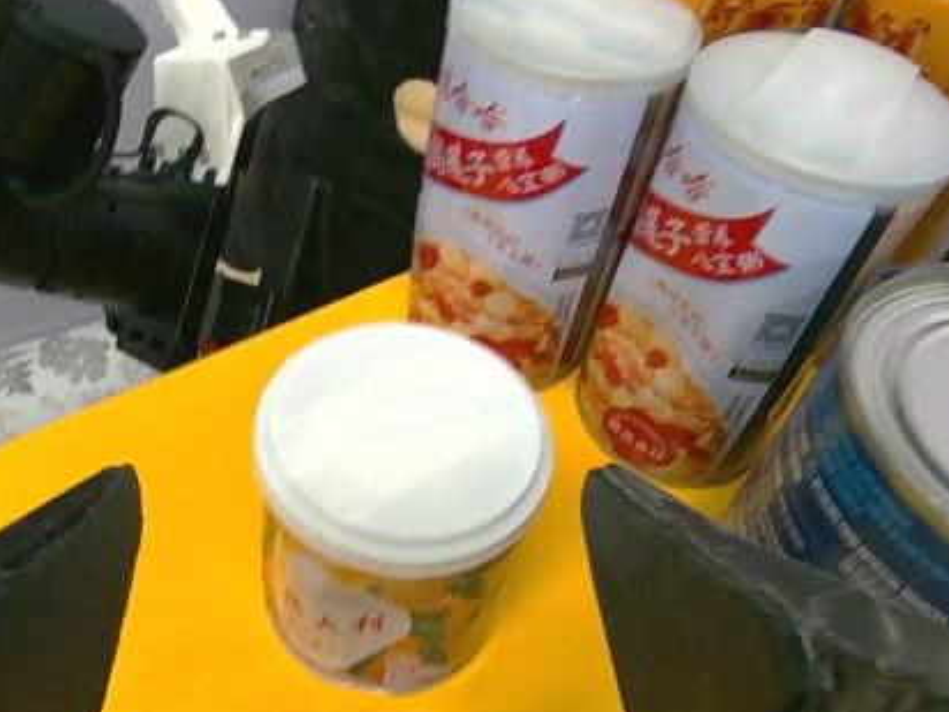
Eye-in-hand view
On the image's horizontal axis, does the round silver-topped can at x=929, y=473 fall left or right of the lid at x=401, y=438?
Right
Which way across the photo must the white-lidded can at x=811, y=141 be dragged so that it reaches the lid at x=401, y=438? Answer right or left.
Left
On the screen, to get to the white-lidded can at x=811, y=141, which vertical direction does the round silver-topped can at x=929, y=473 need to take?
Up
